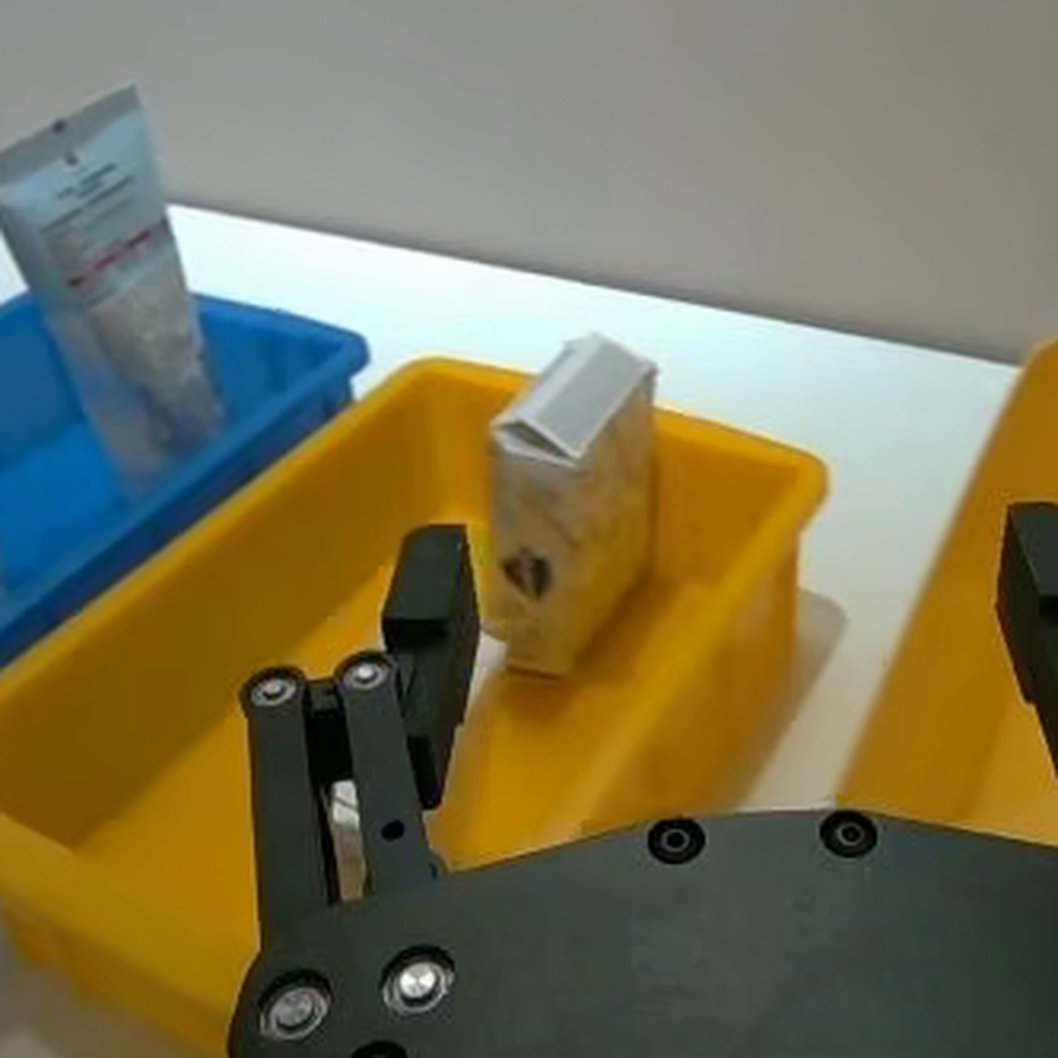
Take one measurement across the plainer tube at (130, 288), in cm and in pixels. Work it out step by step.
True span ≈ 5.4 cm
Edge pixels: (52, 327), (183, 263)
Span in pixels = √((183 − 52)² + (327 − 263)²) = 146 px
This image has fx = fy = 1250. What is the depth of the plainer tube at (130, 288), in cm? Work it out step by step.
Depth = focal length × true span / span in pixels = 1250 × 5.4 / 146 = 46.2 cm
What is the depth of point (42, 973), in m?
0.350
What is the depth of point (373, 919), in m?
0.115
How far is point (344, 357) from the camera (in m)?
0.499
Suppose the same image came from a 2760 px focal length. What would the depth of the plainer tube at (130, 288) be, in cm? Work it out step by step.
Depth = focal length × true span / span in pixels = 2760 × 5.4 / 146 = 102.1 cm
